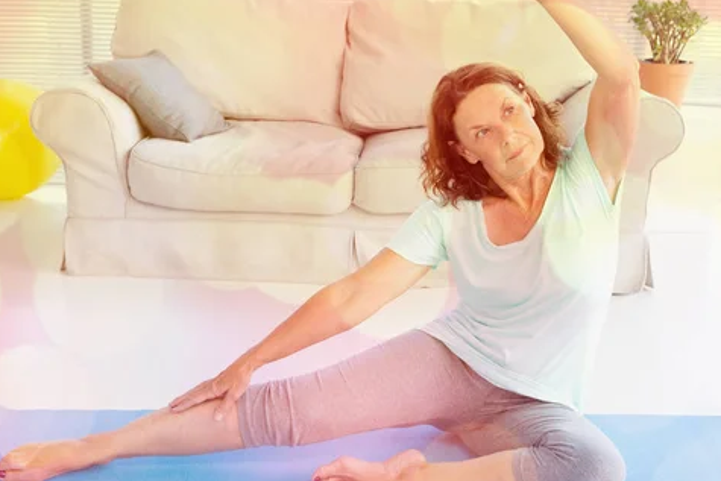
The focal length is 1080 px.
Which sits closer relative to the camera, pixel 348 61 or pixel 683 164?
pixel 348 61

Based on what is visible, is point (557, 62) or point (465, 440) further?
point (557, 62)

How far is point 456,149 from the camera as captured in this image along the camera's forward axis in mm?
1952

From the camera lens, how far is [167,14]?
3.94m

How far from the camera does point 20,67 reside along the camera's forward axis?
5017mm

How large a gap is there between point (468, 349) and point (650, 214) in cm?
265

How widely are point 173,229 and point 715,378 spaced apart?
1672 mm

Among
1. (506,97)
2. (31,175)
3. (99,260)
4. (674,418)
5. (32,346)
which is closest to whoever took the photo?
(506,97)

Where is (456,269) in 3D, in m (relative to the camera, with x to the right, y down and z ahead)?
(0.18, 0.05, 2.01)

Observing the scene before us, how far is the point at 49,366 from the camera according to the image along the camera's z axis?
269cm

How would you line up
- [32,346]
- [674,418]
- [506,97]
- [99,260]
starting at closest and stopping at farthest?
[506,97]
[674,418]
[32,346]
[99,260]

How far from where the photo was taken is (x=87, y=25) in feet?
16.4

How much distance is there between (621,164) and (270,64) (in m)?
2.24

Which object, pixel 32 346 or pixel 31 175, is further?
pixel 31 175

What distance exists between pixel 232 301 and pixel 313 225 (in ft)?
1.18

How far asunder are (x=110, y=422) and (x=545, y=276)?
1.00 m

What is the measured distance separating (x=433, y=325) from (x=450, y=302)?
1.17 m

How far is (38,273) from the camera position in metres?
3.45

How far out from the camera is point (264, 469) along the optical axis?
6.76 ft

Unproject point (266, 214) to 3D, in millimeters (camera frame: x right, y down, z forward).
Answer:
(-294, -81, 3378)

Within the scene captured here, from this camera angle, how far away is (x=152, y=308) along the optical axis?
313cm

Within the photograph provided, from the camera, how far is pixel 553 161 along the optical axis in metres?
1.96

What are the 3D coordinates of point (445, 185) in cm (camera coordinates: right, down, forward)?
(16, -10, 199)
